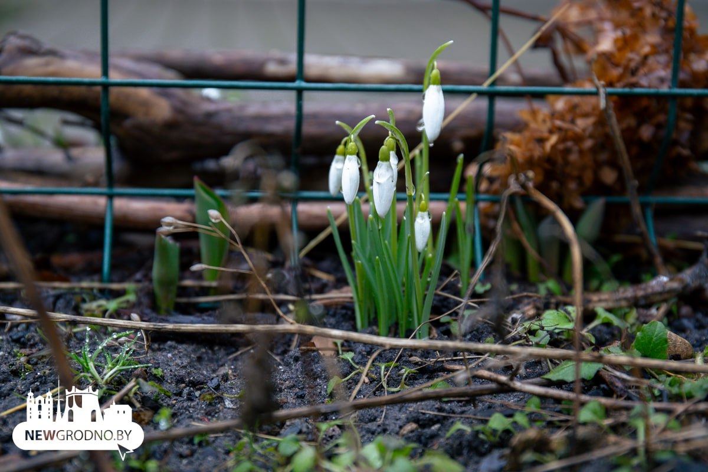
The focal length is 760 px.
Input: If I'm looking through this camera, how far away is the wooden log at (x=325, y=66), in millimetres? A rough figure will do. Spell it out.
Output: four hundred eighty-eight millimetres
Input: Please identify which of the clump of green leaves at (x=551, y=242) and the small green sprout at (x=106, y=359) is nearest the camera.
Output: the small green sprout
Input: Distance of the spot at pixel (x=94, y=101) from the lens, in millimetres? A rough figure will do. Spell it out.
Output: four hundred sixteen millimetres
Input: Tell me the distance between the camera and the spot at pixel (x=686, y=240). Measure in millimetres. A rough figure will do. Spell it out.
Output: four hundred thirty millimetres
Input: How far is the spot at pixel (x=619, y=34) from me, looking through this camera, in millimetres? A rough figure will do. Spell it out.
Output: four hundred four millimetres
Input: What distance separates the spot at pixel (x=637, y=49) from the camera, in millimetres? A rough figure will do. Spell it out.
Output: three hundred ninety-nine millimetres
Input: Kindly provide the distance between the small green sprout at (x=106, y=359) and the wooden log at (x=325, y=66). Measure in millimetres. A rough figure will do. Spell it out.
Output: two hundred fifty-eight millimetres
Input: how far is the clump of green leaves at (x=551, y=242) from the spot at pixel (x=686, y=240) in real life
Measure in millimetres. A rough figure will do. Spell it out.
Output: ninety millimetres
